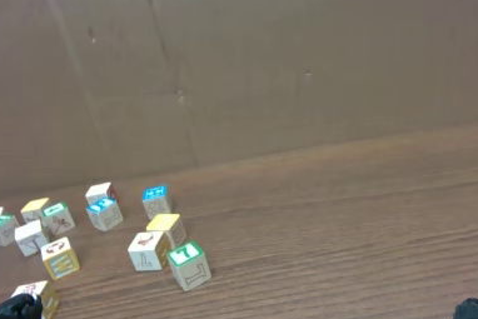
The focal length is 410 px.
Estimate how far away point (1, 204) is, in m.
0.678
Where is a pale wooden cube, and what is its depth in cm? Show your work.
Position in the image: (150, 247)
Endpoints: (148, 233), (148, 270)
Size in the image = 270 - 233 = 37 px
Real size ~ 3.9 cm
Distance from the camera = focal length * real size / size in the image = 410 * 3.9 / 37 = 43.2 cm
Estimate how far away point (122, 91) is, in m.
0.612
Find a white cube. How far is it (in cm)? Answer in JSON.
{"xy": [33, 238], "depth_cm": 49.8}
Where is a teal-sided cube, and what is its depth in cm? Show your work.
Position in the image: (185, 258)
Endpoints: (180, 248), (198, 284)
Size in the image = sqrt((198 - 180)**2 + (284 - 248)**2) = 40 px
Real size ~ 3.8 cm
Distance from the camera = focal length * real size / size in the image = 410 * 3.8 / 40 = 39.0 cm
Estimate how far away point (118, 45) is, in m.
0.582
